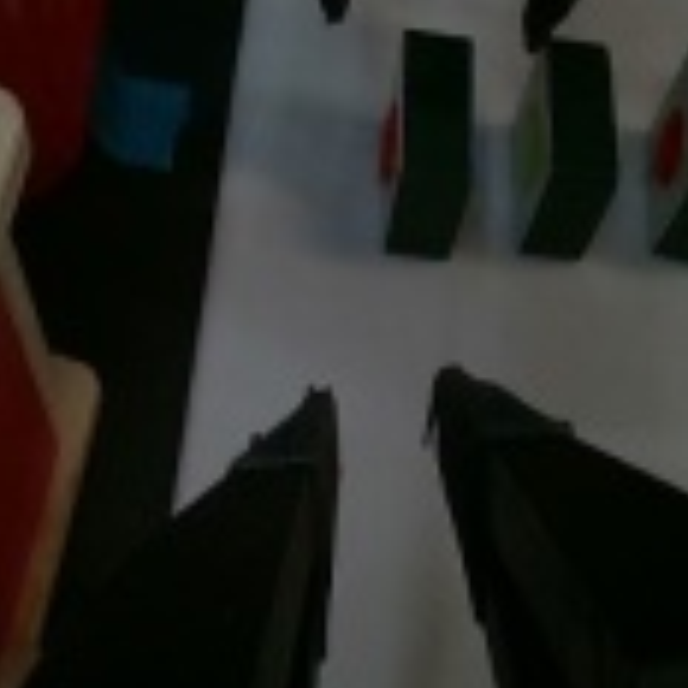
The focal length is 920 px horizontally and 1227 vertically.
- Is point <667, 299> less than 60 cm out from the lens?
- Yes.
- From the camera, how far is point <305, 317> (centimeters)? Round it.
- Its depth is about 26 cm.
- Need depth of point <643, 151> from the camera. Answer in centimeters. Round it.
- 29 cm.
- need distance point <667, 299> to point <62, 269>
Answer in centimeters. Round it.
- Roughly 18 cm in a straight line.
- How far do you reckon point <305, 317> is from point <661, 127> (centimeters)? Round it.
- Just about 12 cm.
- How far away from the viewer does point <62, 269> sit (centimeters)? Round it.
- 26 cm from the camera.
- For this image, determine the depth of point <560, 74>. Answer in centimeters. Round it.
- It's about 25 cm away.
